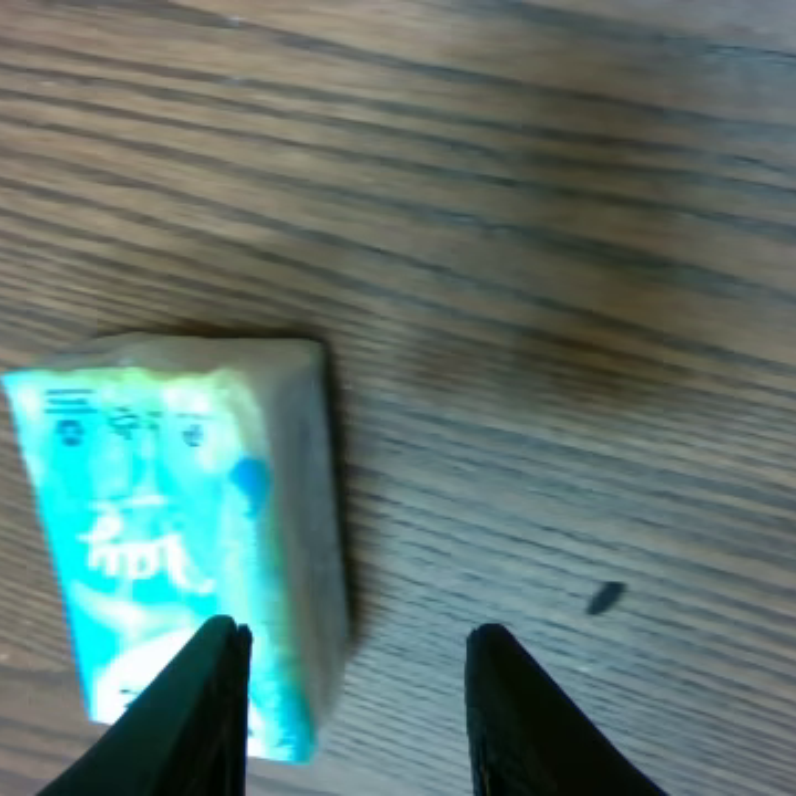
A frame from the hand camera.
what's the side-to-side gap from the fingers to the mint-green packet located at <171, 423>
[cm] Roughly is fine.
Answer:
Estimate: 3 centimeters to the left.
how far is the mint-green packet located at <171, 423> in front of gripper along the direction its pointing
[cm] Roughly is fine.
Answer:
Around 3 centimeters to go.
